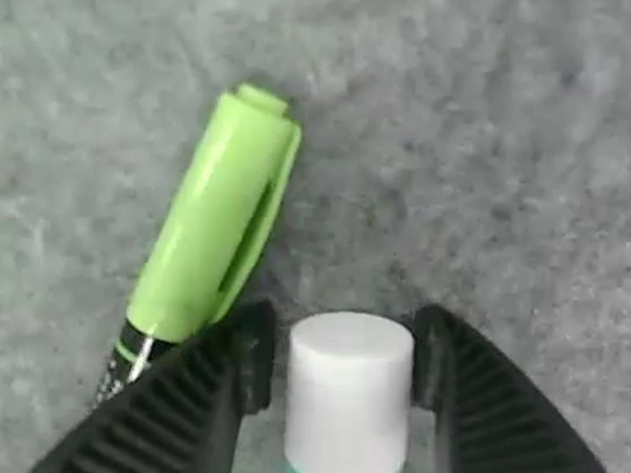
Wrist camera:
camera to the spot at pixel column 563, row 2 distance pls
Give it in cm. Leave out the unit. 12.5
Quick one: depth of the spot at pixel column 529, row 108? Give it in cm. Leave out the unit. 13.0
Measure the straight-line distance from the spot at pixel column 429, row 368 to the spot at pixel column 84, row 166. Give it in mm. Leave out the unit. 72
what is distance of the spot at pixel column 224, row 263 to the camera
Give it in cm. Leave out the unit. 12.5
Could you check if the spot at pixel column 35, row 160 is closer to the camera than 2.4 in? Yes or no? no
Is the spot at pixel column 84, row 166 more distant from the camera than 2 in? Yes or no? yes
